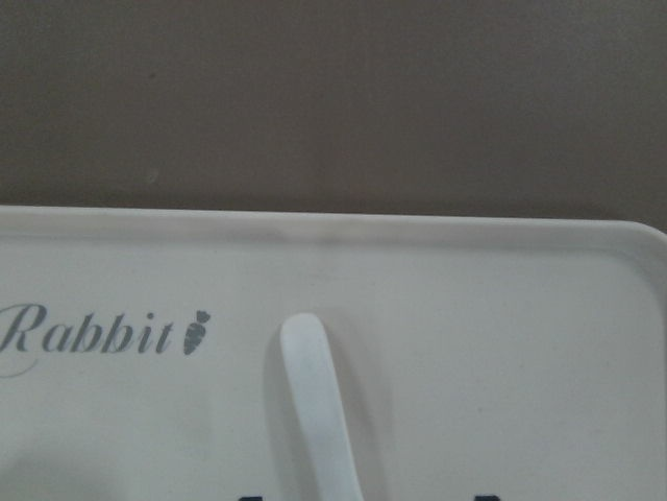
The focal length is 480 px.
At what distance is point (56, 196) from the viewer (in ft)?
0.602

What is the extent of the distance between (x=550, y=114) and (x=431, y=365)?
0.110m

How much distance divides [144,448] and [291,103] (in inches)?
5.54

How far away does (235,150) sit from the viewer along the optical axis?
0.187 m

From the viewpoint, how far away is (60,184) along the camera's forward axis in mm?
184

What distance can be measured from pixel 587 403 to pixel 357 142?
132 millimetres

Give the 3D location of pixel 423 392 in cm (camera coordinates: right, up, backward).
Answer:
(3.4, -5.2, -18.2)

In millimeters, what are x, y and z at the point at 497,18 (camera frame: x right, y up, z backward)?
(66, 94, -194)

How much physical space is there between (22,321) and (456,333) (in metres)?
0.162

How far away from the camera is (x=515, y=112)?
192mm

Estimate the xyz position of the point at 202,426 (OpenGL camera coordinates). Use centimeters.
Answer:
(-4.9, -6.4, -18.0)

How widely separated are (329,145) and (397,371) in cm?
9.0

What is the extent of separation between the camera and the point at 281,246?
184 mm

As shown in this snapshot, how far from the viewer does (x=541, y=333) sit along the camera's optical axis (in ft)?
0.606

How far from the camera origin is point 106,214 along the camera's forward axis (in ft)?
0.591

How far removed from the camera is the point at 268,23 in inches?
7.48

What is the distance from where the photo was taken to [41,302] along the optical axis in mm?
180

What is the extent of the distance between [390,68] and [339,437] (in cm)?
14.3
